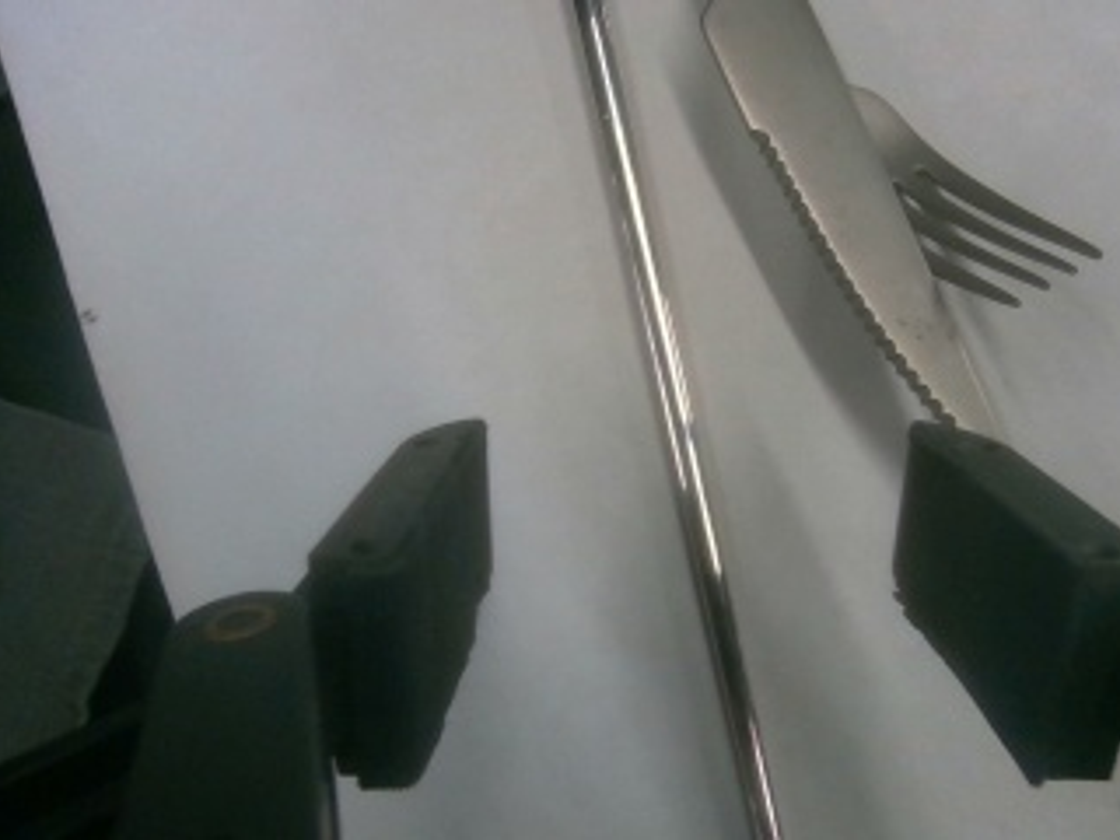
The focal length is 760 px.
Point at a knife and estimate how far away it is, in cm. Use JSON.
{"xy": [768, 43], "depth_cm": 13.7}
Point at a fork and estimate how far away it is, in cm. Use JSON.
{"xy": [939, 190], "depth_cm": 14.6}
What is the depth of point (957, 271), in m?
0.14
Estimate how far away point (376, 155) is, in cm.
15.0
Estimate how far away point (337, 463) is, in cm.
13.9
